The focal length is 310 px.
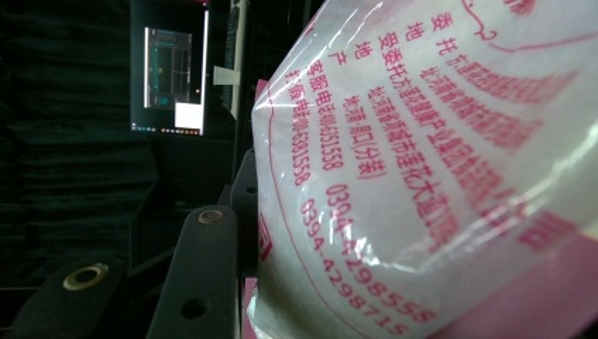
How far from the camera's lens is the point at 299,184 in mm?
77

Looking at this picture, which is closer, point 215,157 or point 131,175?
point 215,157

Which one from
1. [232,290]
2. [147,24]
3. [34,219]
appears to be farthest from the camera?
[34,219]

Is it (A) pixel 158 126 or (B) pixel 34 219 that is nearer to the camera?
(A) pixel 158 126

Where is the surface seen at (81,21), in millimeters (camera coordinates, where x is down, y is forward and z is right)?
(-1082, 2223, -1596)

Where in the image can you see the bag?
(423, 175)

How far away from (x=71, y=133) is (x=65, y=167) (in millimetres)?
286

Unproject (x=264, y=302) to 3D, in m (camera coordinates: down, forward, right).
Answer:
(0.036, 0.083, -0.009)

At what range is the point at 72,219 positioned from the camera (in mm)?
2555

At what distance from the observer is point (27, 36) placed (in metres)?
2.182

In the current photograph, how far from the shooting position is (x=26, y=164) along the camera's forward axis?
2390 millimetres

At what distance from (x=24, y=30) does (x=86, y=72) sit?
1.466 ft

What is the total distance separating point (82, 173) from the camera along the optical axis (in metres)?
2.490

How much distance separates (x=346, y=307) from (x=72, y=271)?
2.26 inches

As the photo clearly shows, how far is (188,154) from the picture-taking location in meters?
2.280

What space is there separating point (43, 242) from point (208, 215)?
3310mm

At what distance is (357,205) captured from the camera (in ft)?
0.220

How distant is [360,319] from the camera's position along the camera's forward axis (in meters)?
0.064
